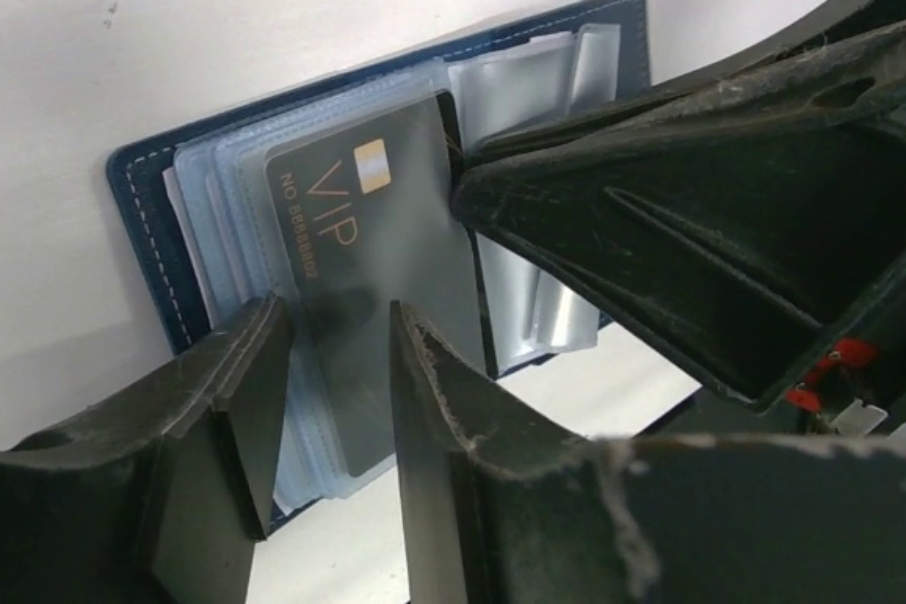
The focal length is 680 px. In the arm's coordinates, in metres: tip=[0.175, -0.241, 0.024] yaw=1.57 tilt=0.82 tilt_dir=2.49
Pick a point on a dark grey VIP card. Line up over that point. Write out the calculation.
Dark grey VIP card: pixel (356, 245)
Spot straight below the gripper: (311, 296)
Gap right in the image ≈ 0.012 m
Gap up in the image ≈ 0.011 m
Image right, in the arm's axes = (cos(yaw), sin(yaw)) = (cos(1.57), sin(1.57)) = (0.001, 1.000)
Image up, in the arm's axes = (-sin(yaw), cos(yaw)) = (-1.000, 0.001)
Move = gap right × image right + gap up × image up = 0.012 × (0.001, 1.000) + 0.011 × (-1.000, 0.001) = (-0.011, 0.012) m
Target = tip + move = (0.175, -0.241) + (-0.011, 0.012) = (0.164, -0.229) m
Distance to move = √((-0.011)² + 0.012²) = 0.016 m
Lined up before moving (within 0.02 m)? 0.016 < 0.02, so yes
